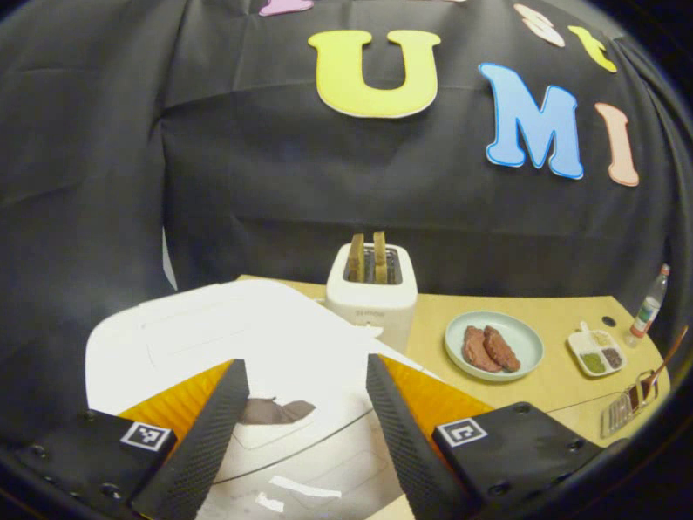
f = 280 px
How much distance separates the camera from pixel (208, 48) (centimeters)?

Depth: 58.5 cm.

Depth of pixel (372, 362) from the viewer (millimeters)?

149 mm or so.

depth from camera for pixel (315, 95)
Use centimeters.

Somewhere near 62.6 cm.

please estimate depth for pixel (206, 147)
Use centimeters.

The camera is 70.9 cm from pixel (206, 147).

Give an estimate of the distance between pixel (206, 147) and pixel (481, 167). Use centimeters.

I'd say 80.4 cm.

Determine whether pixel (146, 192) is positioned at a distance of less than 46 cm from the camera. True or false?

False

